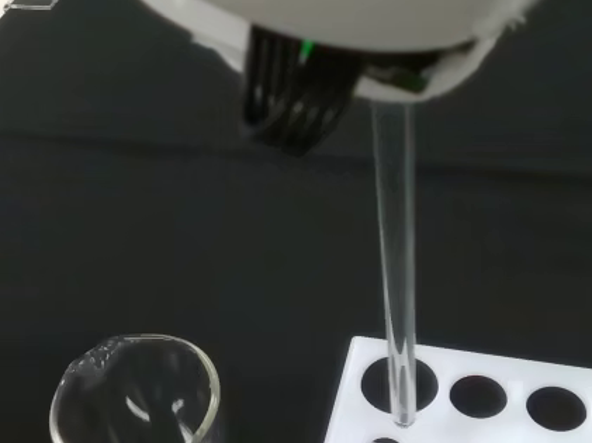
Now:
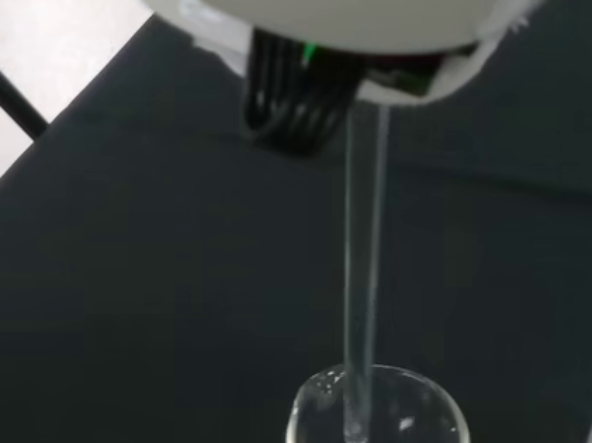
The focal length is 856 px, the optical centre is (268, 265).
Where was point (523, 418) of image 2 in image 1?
[324, 374]
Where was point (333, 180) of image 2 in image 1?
[160, 171]
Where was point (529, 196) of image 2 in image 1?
[341, 168]
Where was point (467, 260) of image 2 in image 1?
[281, 234]
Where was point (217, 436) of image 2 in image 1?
[37, 426]
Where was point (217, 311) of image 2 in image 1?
[43, 308]
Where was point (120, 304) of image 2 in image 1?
out of view
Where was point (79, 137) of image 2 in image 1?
out of view
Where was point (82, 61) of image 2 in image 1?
out of view
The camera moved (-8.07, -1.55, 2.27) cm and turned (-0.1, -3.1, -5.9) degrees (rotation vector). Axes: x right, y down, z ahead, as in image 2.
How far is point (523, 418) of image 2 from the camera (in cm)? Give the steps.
Match in image 1: (324, 374)
Lens distortion: small
Corrected for the turn = (324, 374) rotated by (0.1, 3.1, 5.9) degrees = (359, 381)
Disparity in x = 359 - 523 = -164 px
Pixels from centre = 359 - 268 = 91 px
Depth = (focal length * move right - pixels from centre * move ahead) / disparity = (856 * (-8.07) - 91 * 2.27) / (-164) = (-6907.92 - 206.57) / (-164) = -7114.49 / (-164) = 43.4 cm
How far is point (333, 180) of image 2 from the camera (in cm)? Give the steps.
Match in image 1: (160, 171)
Lens distortion: small
Corrected for the turn = (160, 171) rotated by (0.1, 3.1, 5.9) degrees = (217, 162)
Disparity in x = 217 - 333 = -116 px
Pixels from centre = 217 - 268 = -51 px
Depth = (focal length * move right - pixels from centre * move ahead) / disparity = (856 * (-8.07) - (-51) * 2.27) / (-116) = (-6907.92 - (-115.77)) / (-116) = -6792.15 / (-116) = 58.6 cm
